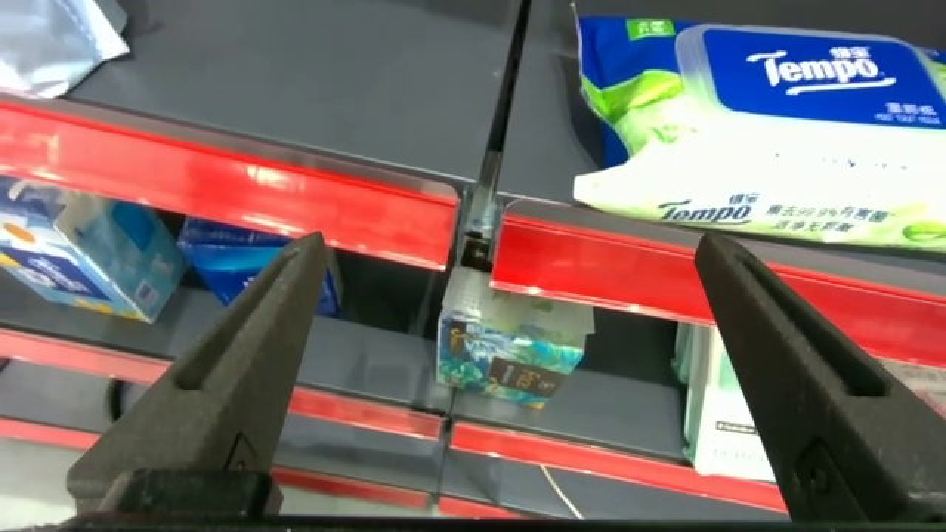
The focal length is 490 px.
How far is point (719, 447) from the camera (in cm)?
54.5
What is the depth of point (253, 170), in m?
0.24
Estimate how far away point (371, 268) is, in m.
0.68
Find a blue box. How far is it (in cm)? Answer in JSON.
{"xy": [231, 251], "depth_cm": 52.7}
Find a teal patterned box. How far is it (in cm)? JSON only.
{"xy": [510, 334], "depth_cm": 43.8}
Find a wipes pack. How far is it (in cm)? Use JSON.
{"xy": [776, 123], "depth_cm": 20.0}
